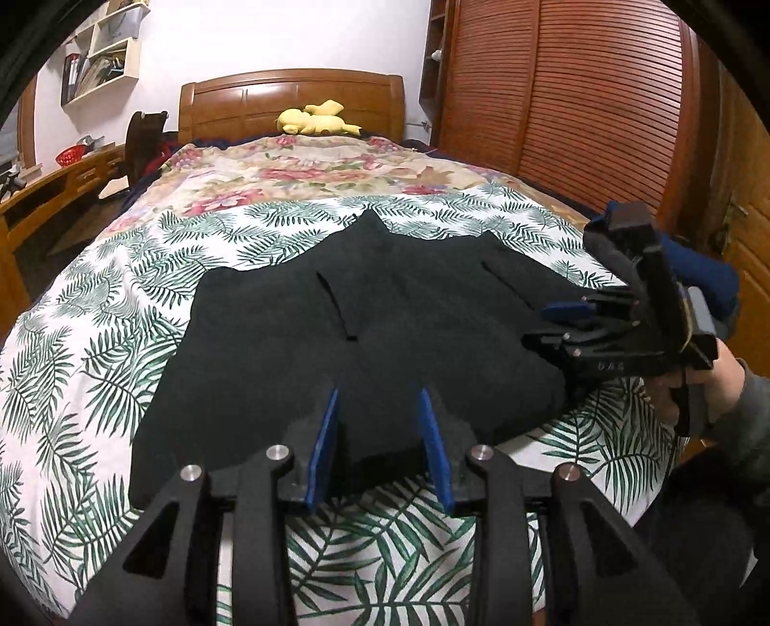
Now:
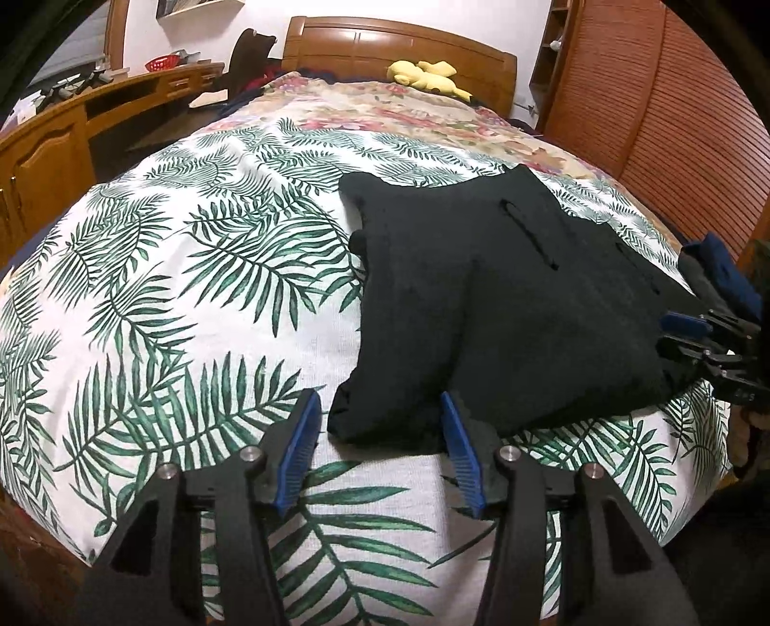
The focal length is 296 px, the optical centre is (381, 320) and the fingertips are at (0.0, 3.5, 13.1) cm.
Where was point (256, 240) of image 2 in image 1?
[129, 368]
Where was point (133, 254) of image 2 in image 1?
[53, 392]
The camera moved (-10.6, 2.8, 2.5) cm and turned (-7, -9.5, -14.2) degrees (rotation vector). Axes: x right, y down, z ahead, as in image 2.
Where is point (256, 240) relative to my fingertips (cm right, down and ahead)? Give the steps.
Same point in image 1: (129, 368)
Lens distortion: too large to triangulate
Estimated depth ≈ 20.8 cm
Right of the camera ≈ -9.7 cm
Down from the camera ≈ -6.2 cm
Offset = (right, down, depth) - fingertips = (-9.7, -6.2, 20.8) - (0.0, 3.5, 13.1) = (-9.7, -9.7, 7.7) cm
If I closed now, would that point be between the fingertips? no
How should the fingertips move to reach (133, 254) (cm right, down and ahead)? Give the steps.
Same point in image 1: (53, 392)
Lens distortion: too large to triangulate
Estimated depth ≈ 17.9 cm
Right of the camera ≈ -21.0 cm
Down from the camera ≈ -5.6 cm
Offset = (right, down, depth) - fingertips = (-21.0, -5.6, 17.9) - (0.0, 3.5, 13.1) = (-21.0, -9.1, 4.8) cm
If I closed now, would that point be between the fingertips? no
